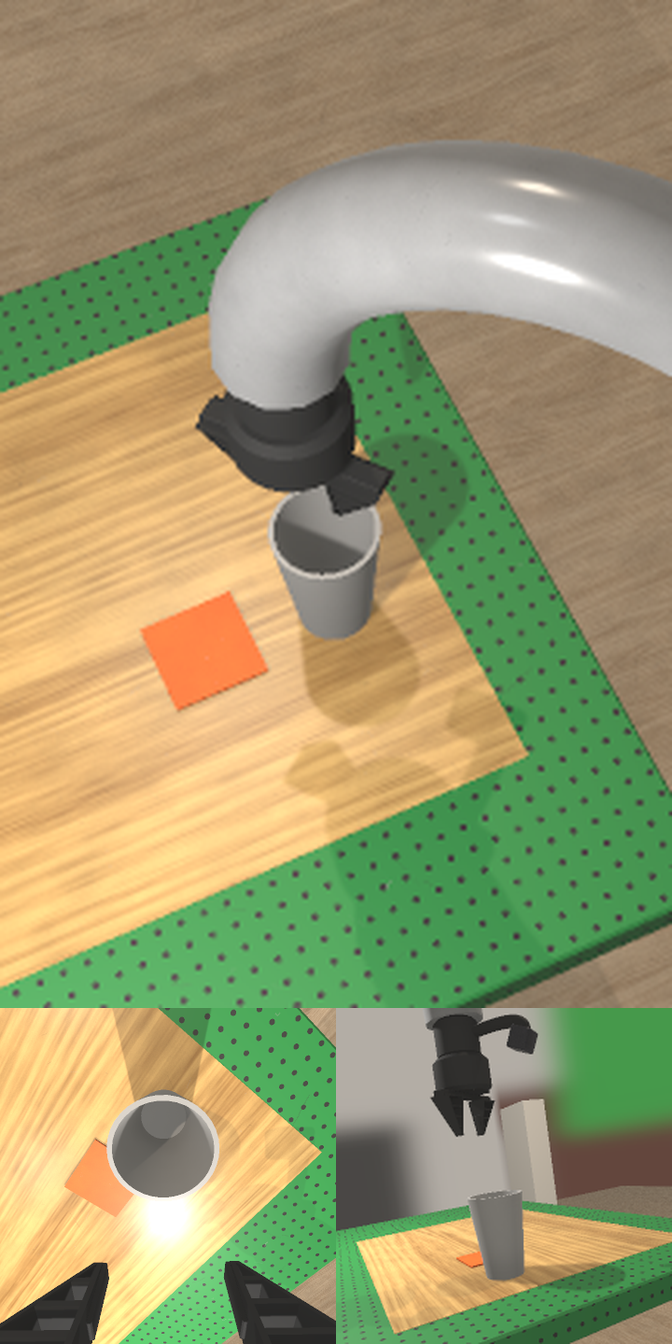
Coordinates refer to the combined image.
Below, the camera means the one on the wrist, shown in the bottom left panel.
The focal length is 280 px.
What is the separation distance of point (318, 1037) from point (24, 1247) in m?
0.351

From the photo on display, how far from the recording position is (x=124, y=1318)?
35.7 centimetres

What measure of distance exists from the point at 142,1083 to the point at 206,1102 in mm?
58

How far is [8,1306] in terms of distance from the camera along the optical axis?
13.61 inches

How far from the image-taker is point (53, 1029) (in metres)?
0.218

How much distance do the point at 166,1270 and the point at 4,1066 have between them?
0.262 metres

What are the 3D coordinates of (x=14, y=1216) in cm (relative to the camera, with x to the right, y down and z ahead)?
(-16.3, 4.3, 29.0)

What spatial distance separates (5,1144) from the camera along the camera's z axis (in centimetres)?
25.7

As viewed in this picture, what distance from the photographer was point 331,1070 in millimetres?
234

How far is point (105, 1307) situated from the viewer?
1.142ft

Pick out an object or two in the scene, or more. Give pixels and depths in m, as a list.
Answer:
- cup (163, 1147): 0.236 m
- tile (99, 1181): 0.272 m

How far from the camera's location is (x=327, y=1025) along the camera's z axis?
84.2 cm

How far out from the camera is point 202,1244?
1.011ft

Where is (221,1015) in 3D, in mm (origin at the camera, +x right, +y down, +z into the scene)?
(42, -125, 216)
